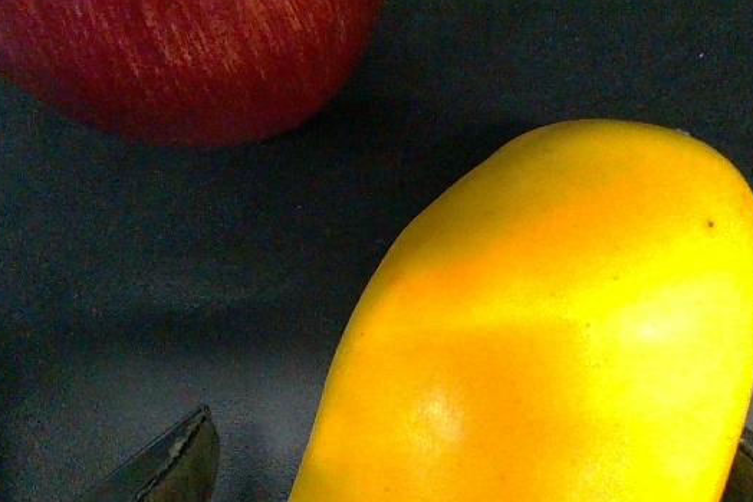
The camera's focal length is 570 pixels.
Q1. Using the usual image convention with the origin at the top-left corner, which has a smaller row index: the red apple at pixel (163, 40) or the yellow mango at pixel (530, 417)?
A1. the red apple

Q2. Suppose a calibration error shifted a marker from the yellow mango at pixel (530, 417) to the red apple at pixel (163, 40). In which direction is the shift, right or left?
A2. left

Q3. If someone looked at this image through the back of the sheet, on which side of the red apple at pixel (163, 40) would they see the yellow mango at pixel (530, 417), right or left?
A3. left

